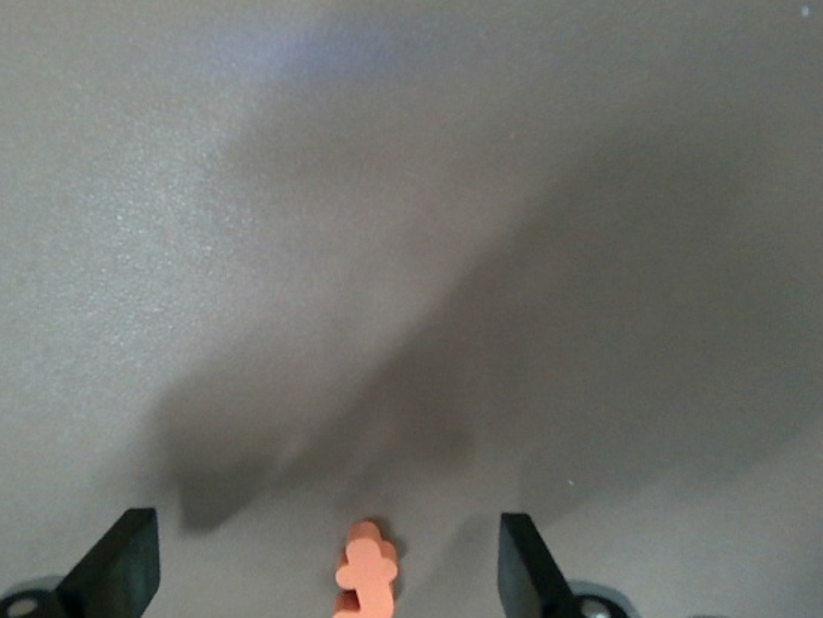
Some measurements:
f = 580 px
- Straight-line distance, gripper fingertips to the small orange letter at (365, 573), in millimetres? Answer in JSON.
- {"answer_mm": 17}
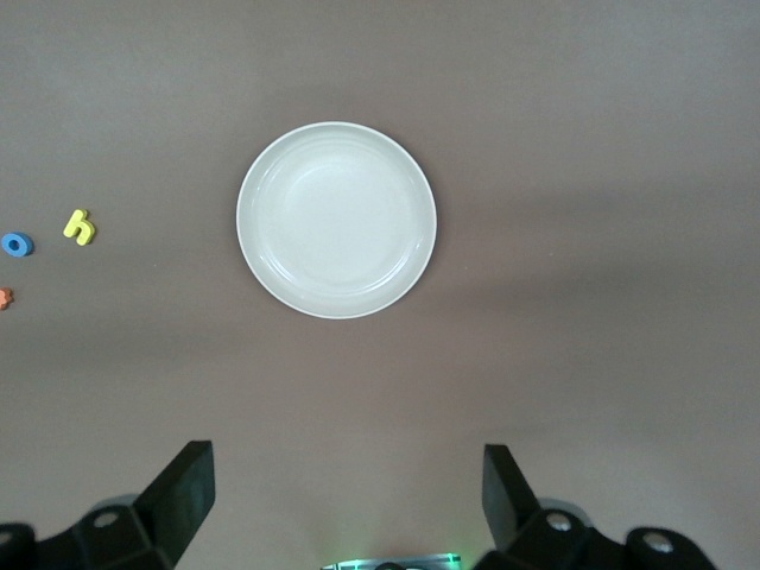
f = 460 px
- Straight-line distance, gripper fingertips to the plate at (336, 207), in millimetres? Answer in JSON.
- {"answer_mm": 339}
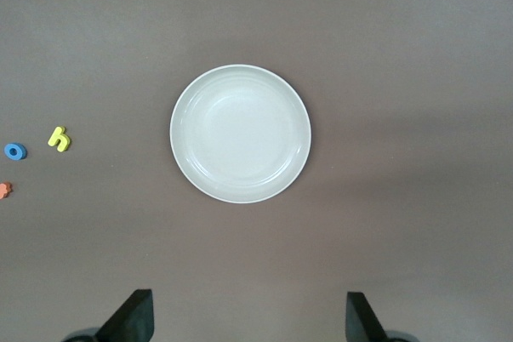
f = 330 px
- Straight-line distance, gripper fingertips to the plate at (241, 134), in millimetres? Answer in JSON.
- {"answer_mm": 344}
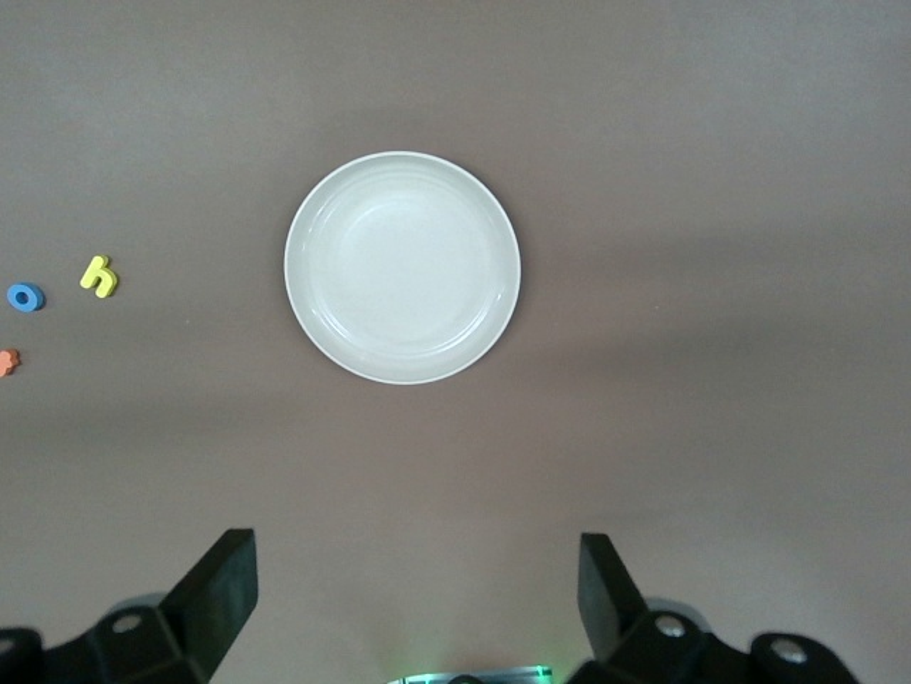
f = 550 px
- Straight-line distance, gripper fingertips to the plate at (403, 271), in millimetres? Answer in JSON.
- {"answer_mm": 344}
